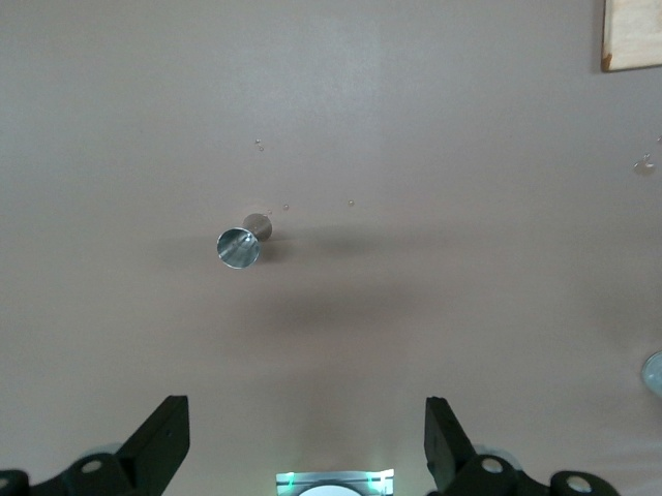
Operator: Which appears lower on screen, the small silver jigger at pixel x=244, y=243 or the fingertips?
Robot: The fingertips.
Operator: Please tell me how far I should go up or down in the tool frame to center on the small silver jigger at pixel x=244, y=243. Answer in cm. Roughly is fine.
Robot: 5 cm up.
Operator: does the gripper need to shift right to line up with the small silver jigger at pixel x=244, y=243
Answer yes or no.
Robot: No.
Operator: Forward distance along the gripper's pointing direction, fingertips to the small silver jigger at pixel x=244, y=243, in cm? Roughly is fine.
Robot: 30 cm.
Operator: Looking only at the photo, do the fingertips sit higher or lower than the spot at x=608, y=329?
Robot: Lower.
